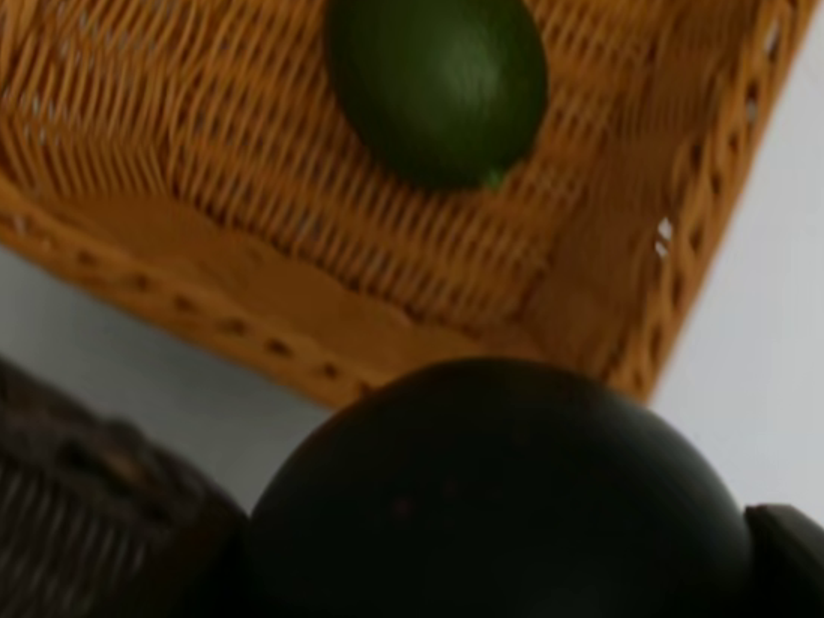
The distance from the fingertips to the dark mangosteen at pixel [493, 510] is 1.7 in.
